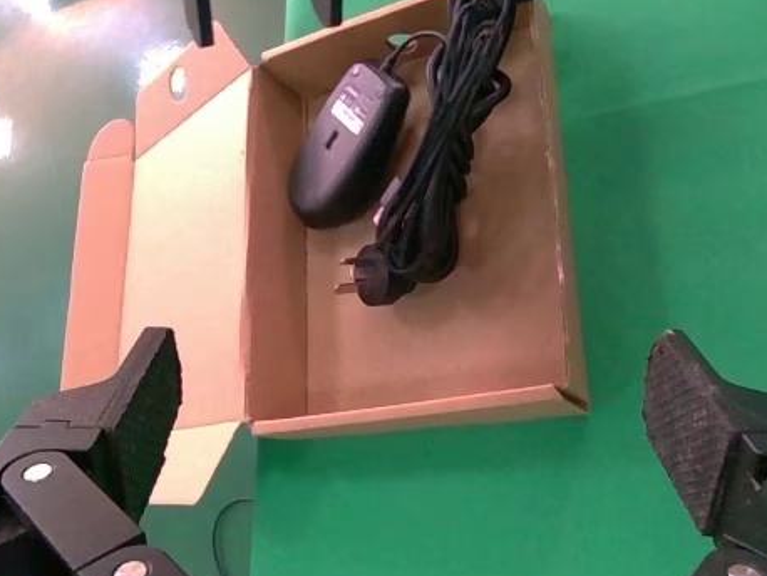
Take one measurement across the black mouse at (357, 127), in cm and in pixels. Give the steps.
Physical size ≈ 10.1 cm
Opposite edges: (320, 228), (381, 63)
Apparent size = √((381 − 320)² + (228 − 63)²) = 176 px
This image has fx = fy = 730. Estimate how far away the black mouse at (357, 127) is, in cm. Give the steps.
Distance from the camera = focal length × physical size ÷ apparent size = 730 × 10.1 ÷ 176 = 41.9 cm
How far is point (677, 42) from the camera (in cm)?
38.4
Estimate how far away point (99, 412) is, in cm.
12.5
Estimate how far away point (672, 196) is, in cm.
36.9
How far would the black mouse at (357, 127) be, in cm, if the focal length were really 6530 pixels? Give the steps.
Distance from the camera = focal length × physical size ÷ apparent size = 6530 × 10.1 ÷ 176 = 374.7 cm
